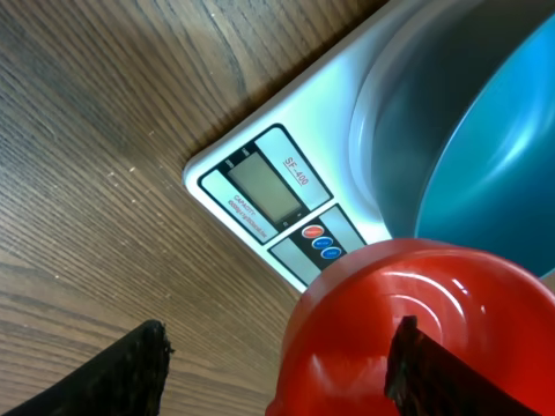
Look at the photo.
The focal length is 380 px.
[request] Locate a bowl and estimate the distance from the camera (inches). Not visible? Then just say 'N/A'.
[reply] x=539, y=150, 9.2 in
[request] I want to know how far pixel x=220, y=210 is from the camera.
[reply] Roughly 8.5 in from the viewpoint.
